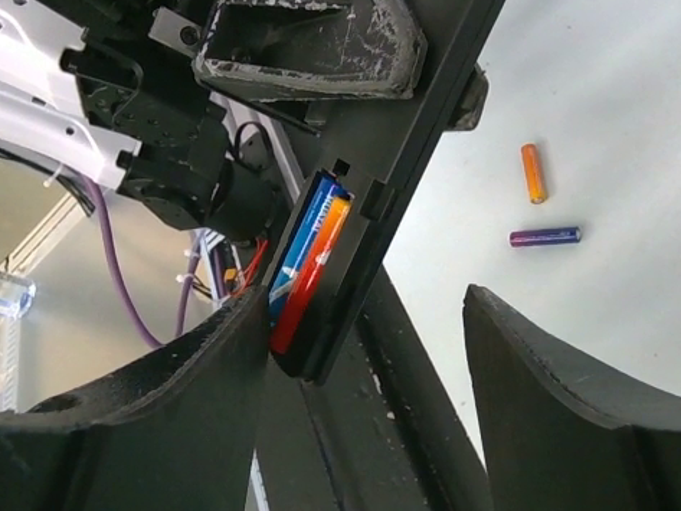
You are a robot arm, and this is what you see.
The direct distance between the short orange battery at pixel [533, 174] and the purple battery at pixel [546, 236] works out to 4.7cm.
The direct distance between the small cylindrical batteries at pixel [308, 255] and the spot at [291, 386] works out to 31.0cm.
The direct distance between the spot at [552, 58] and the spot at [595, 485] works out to 39.7cm.
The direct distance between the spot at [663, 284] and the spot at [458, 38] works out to 24.4cm.
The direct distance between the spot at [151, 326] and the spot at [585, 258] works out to 43.6cm.
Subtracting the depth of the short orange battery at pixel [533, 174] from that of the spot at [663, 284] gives -6.5cm.
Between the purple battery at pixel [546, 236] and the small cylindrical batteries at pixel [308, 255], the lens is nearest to the small cylindrical batteries.
